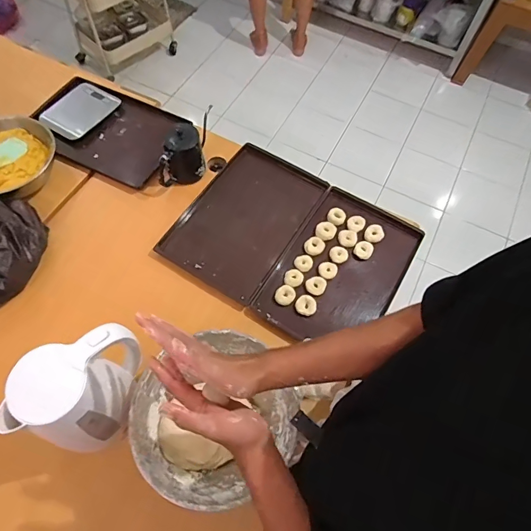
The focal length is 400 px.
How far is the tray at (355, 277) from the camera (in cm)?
88.0
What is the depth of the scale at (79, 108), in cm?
102.7
